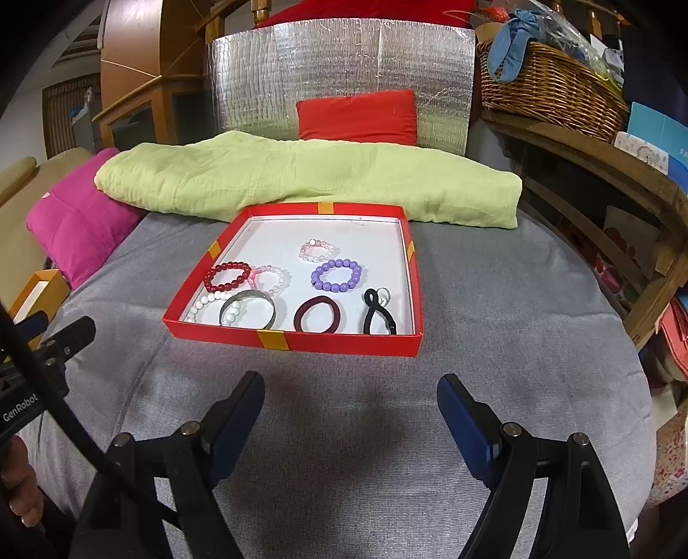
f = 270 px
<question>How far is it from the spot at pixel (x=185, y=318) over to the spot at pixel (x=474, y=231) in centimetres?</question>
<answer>45.5 cm</answer>
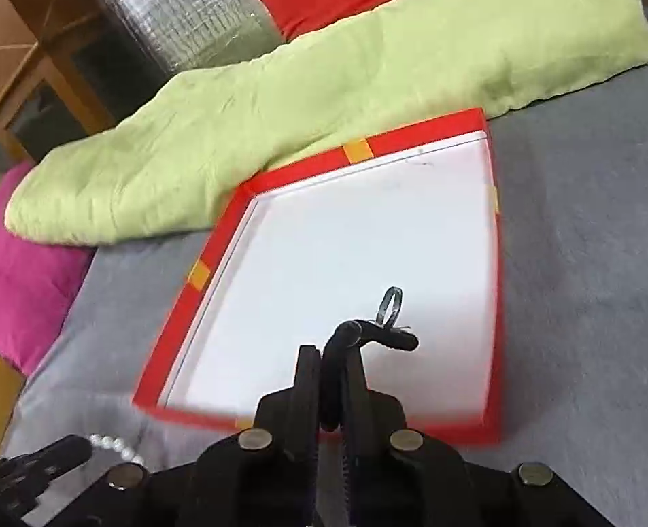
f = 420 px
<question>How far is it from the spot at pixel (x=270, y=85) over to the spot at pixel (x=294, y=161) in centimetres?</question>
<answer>9.9 cm</answer>
